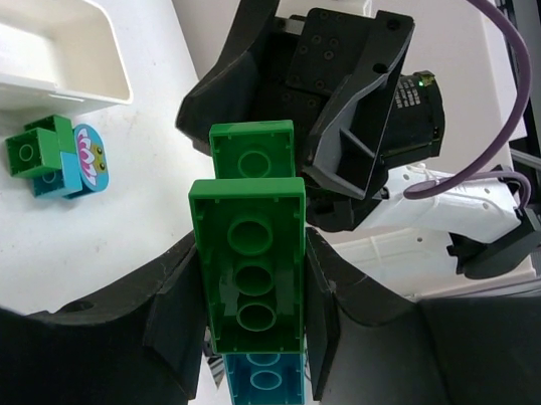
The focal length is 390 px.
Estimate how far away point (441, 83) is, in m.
0.754
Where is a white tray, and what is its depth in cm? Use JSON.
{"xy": [35, 46], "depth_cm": 35.6}
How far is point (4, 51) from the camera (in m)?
0.319
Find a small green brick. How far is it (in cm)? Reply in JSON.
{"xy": [32, 150], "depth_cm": 29.7}
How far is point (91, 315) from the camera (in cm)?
6.6
